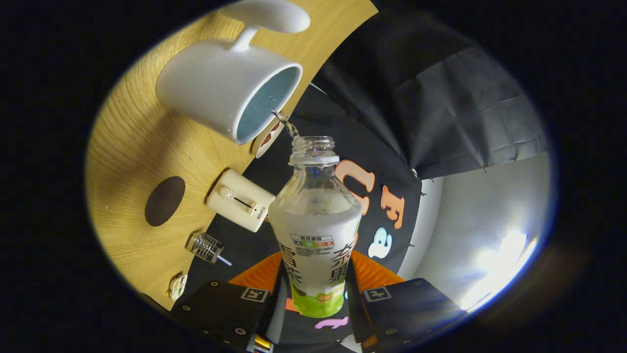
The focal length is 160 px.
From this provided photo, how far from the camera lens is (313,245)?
0.079 m

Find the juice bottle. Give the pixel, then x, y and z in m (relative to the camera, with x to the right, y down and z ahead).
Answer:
(316, 230), at (-0.001, 0.026, 0.074)

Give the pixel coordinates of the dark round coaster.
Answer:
(165,201)

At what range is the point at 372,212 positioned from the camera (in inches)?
33.57

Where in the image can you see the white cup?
(225, 88)

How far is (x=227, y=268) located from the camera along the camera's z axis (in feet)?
1.507

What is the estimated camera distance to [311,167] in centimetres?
8.6

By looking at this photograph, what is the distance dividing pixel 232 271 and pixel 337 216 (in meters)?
0.639

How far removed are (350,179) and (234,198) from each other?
638 millimetres

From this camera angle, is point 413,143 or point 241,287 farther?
point 413,143

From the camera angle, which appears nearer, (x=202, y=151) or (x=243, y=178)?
(x=202, y=151)

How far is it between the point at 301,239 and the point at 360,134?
1000 mm

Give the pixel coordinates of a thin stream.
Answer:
[287, 122]

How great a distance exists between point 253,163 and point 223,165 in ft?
1.049

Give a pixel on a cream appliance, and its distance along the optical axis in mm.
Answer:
[240,200], 302 mm

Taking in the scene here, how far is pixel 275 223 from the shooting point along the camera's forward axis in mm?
83

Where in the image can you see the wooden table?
(132,147)

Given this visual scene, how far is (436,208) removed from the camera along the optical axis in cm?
203.2

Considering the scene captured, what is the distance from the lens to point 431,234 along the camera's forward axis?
1.916m

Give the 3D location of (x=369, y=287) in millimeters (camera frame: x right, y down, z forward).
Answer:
(31, 73, 74)

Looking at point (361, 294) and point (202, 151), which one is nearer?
point (361, 294)

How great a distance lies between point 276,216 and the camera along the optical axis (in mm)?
81

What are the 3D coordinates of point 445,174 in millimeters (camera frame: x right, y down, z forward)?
(1172, -91, 1136)
